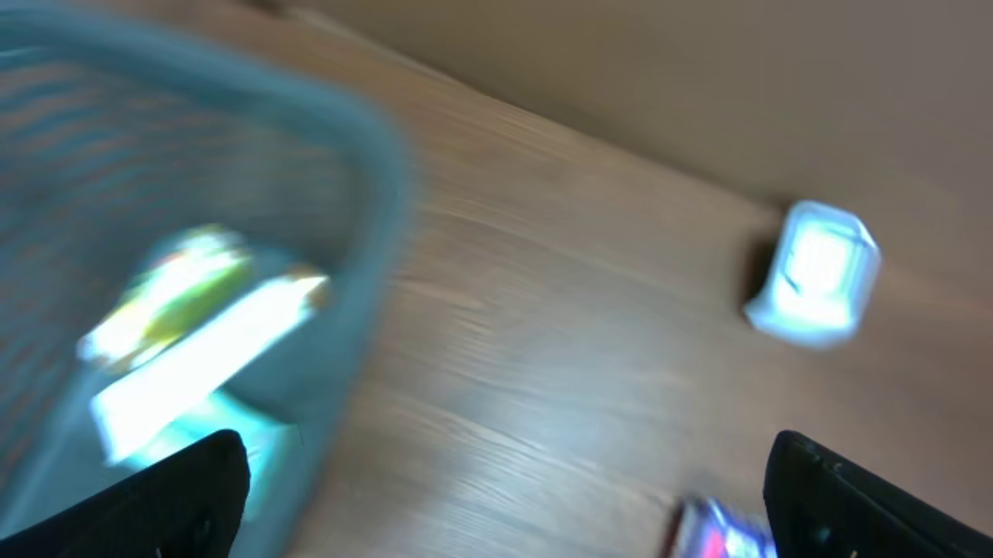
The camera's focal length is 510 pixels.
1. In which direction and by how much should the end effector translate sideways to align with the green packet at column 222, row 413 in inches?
left 9.6 in
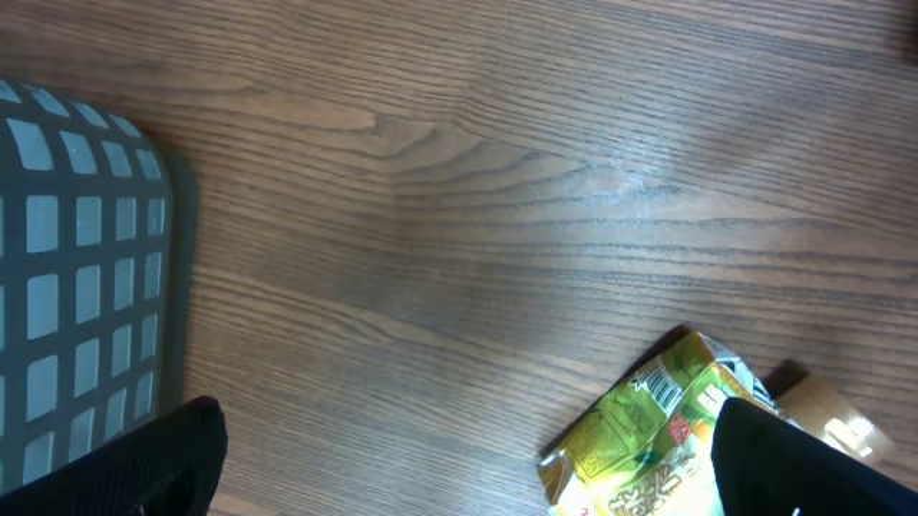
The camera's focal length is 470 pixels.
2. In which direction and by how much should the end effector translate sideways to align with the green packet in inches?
right 3.6 in
